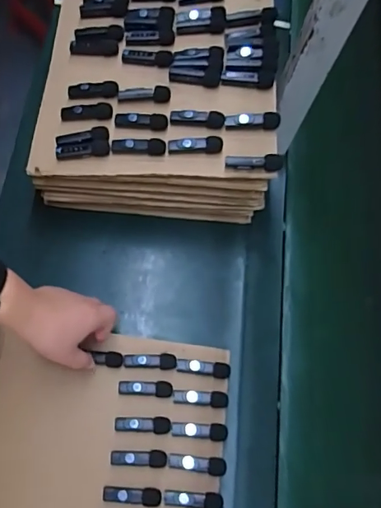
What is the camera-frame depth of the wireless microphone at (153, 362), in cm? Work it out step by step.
Edge pixels: (123, 361), (176, 361)
Actual size across the view ≈ 6.7 cm
Size in pixels = 176 - 123 = 53 px
Focal length ≈ 470 px
Depth = focal length × actual size / size in pixels = 470 × 6.7 / 53 = 59.4 cm
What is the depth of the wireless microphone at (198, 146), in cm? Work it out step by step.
Edge pixels: (167, 145), (223, 144)
Actual size across the view ≈ 6.6 cm
Size in pixels = √((223 - 167)² + (145 - 144)²) = 56 px
Depth = focal length × actual size / size in pixels = 470 × 6.6 / 56 = 55.4 cm
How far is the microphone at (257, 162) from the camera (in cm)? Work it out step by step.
Edge pixels: (224, 163), (283, 163)
Actual size across the view ≈ 6.8 cm
Size in pixels = 283 - 224 = 59 px
Depth = focal length × actual size / size in pixels = 470 × 6.8 / 59 = 54.2 cm
